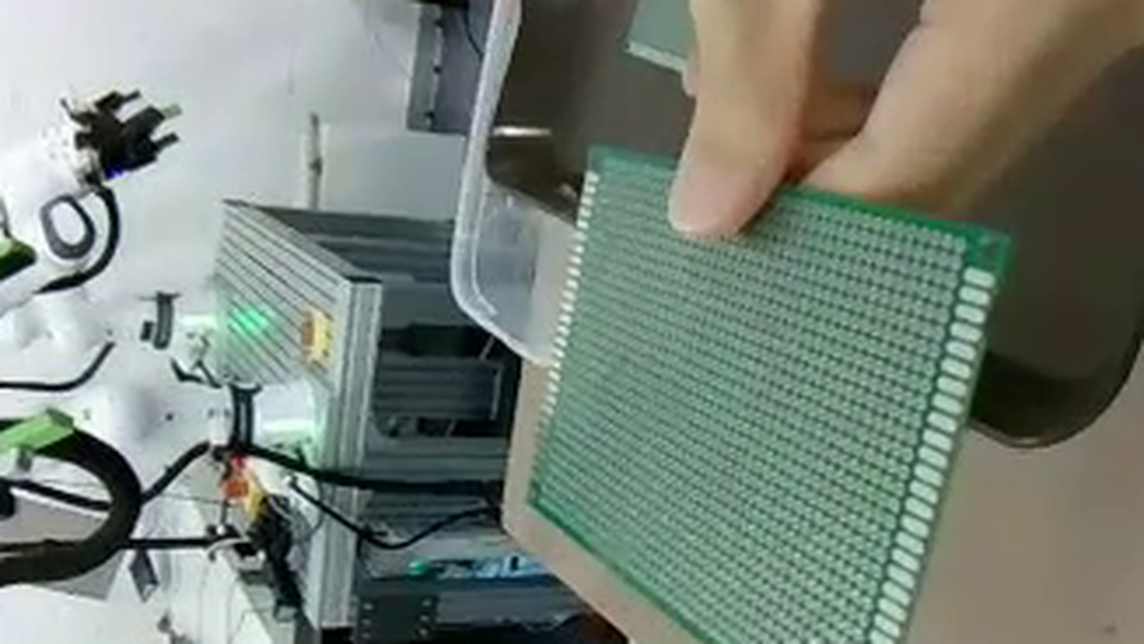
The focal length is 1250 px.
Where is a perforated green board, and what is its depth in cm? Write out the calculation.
Pixel: (753, 411)
Opposite edges: (689, 629), (804, 193)
Apparent size = √((804 - 689)² + (629 - 193)²) = 451 px
Real size ≈ 8.5 cm
Distance = focal length · real size / apparent size = 1250 · 8.5 / 451 = 23.6 cm
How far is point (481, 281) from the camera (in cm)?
91.6
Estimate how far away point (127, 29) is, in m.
2.618
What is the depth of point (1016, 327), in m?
0.355
